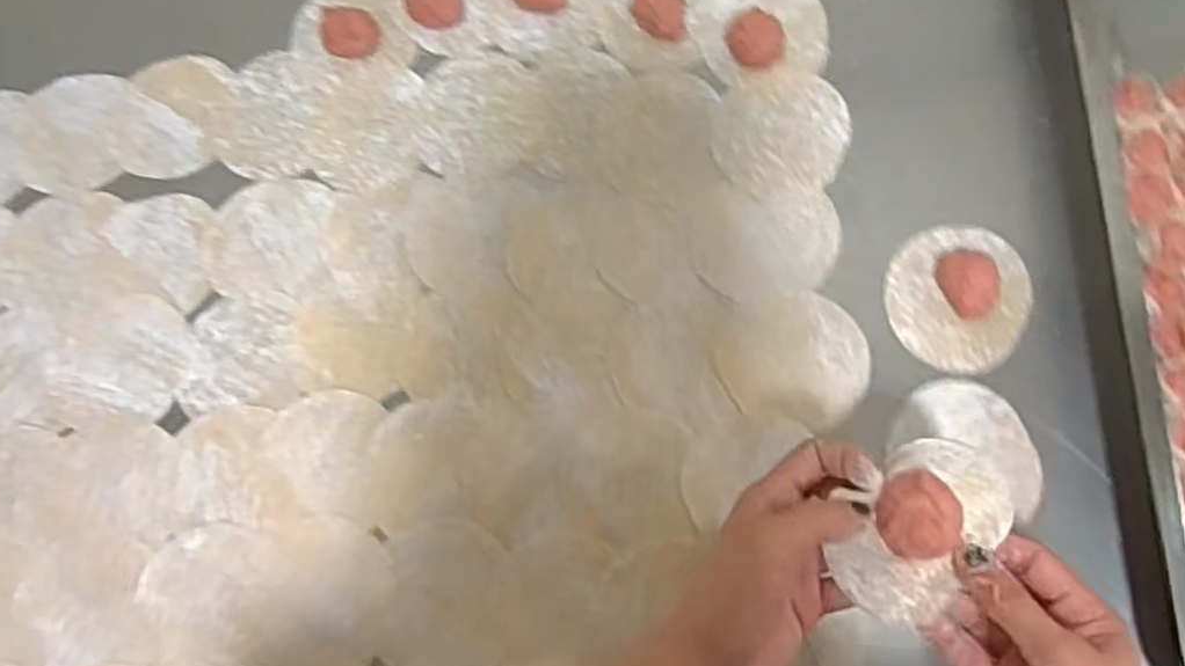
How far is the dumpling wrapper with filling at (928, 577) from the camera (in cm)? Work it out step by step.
Opposite edges: (981, 453), (866, 613)
True span ≈ 8.5 cm
Span in the image = sqrt((981 - 866)^2 + (613 - 453)^2) = 197 px
Focal length ≈ 880 px
Depth = focal length * true span / span in the image = 880 * 8.5 / 197 = 38.0 cm
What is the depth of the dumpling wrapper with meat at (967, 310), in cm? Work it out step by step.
Opposite edges: (883, 300), (1033, 300)
True span ≈ 8.7 cm
Span in the image = 1033 - 883 = 150 px
Depth = focal length * true span / span in the image = 880 * 8.7 / 150 = 51.0 cm
